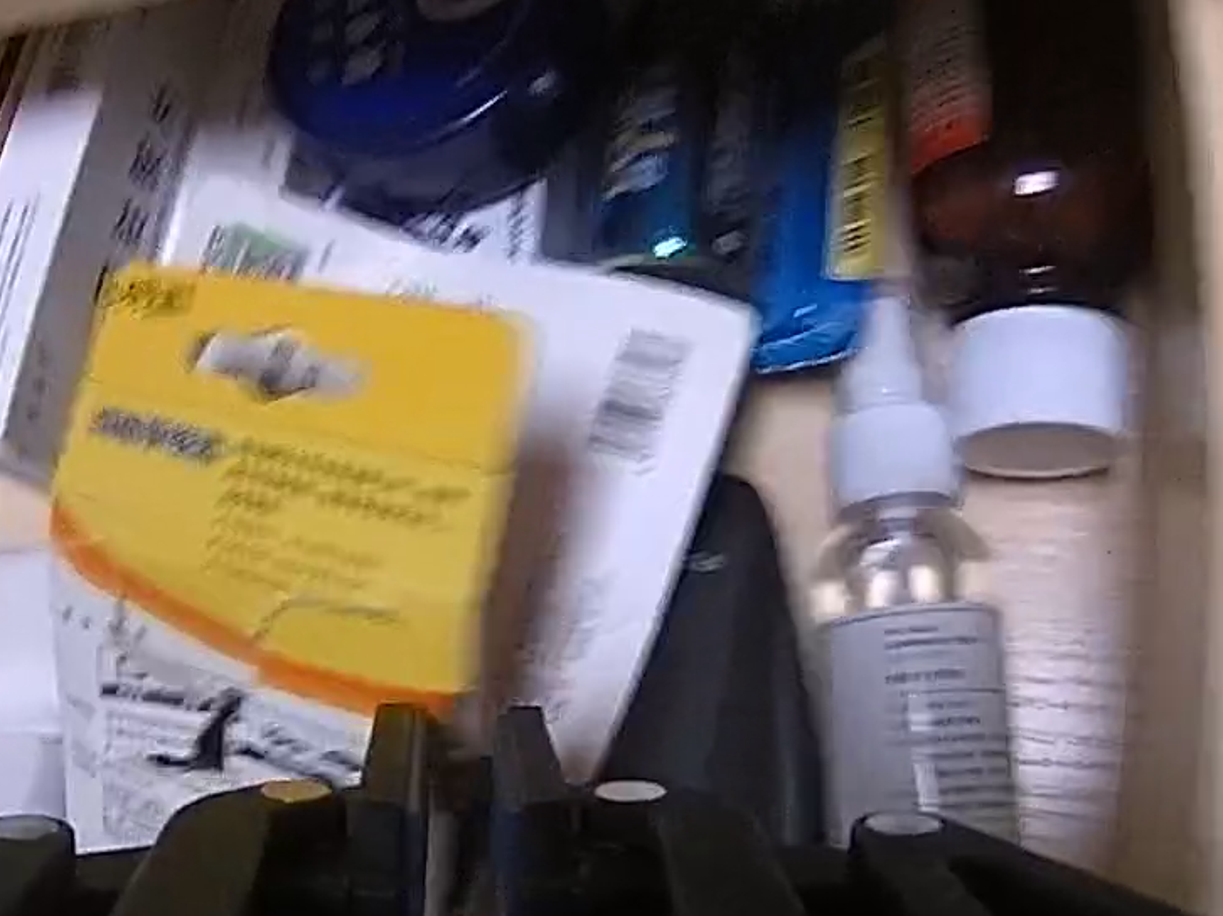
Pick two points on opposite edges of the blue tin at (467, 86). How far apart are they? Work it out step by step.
Actual size: about 6.1 cm
Edges: (280, 117), (609, 63)
Apparent size = sqrt((609 - 280)^2 + (117 - 63)^2) = 333 px
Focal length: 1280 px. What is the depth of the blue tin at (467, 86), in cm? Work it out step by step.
Distance from the camera = focal length * actual size / apparent size = 1280 * 6.1 / 333 = 23.4 cm
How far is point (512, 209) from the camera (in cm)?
23.1
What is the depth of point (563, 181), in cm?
22.6
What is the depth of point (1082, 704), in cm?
17.8
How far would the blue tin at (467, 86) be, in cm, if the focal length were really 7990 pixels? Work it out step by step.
Distance from the camera = focal length * actual size / apparent size = 7990 * 6.1 / 333 = 146.4 cm
